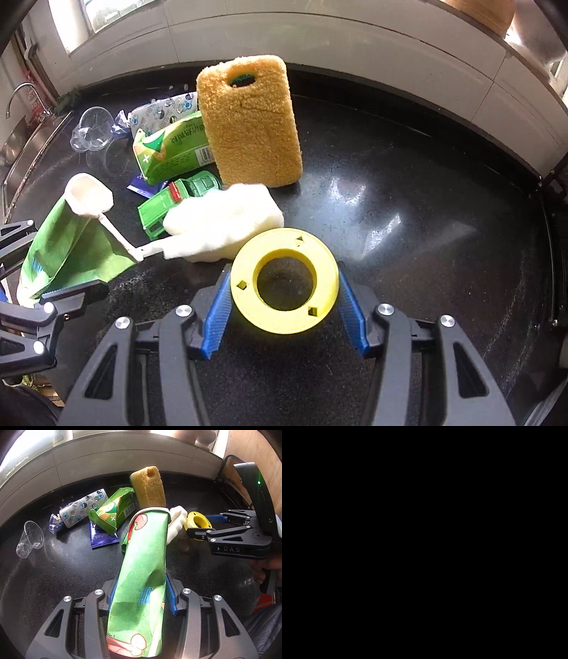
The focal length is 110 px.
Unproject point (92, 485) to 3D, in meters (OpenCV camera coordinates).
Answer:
(-0.140, -0.167, 0.253)

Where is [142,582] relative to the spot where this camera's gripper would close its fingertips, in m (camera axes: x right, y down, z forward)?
(0.001, -0.009, -0.060)

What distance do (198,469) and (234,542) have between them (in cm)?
40.1

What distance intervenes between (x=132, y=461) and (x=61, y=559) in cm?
30.5

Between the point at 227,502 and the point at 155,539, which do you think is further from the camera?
the point at 227,502

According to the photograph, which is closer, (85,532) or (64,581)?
(64,581)

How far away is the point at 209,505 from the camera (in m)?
0.302

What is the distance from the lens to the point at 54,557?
16.0cm

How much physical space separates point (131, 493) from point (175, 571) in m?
0.169

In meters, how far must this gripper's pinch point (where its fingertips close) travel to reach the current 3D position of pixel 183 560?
0.097

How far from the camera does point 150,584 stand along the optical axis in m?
0.073

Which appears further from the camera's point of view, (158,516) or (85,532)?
(85,532)

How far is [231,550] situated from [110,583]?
13.1 centimetres

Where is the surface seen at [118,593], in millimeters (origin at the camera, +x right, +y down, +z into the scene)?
(-15, 33, 68)

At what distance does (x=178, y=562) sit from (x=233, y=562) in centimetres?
16.4

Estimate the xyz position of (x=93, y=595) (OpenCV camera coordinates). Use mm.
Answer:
(-36, 39, 70)

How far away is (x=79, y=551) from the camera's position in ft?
0.573

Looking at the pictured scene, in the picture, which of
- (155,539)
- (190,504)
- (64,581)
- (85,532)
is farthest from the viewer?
(190,504)

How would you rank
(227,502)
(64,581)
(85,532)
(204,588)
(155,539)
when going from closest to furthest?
(155,539) → (64,581) → (204,588) → (85,532) → (227,502)

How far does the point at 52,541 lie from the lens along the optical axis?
0.574 ft

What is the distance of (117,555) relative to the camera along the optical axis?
180 millimetres

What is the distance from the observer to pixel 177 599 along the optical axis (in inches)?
2.79

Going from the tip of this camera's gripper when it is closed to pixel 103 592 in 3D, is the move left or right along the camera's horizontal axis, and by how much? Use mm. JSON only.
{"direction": "left", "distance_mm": 29}

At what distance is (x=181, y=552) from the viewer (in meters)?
0.196

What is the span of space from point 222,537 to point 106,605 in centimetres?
13.7

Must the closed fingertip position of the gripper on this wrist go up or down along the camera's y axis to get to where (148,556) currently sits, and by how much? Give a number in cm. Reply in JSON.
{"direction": "up", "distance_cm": 2.6}

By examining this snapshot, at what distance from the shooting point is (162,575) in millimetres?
79
